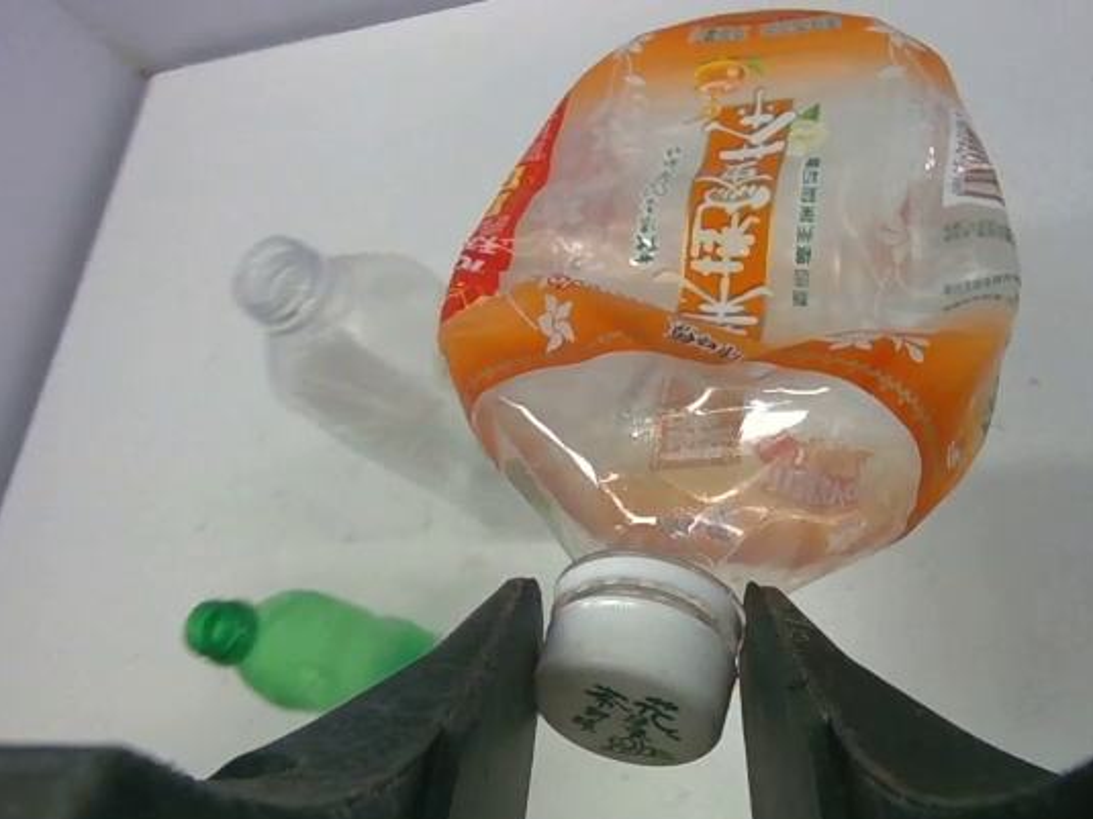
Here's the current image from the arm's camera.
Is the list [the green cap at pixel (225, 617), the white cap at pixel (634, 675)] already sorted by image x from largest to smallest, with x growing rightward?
No
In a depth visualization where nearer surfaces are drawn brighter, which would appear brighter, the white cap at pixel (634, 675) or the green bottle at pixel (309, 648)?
The white cap
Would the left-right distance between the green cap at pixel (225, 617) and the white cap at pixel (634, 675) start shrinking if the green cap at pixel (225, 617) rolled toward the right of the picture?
Yes
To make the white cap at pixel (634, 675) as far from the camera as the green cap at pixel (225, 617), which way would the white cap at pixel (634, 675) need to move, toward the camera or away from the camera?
Away from the camera
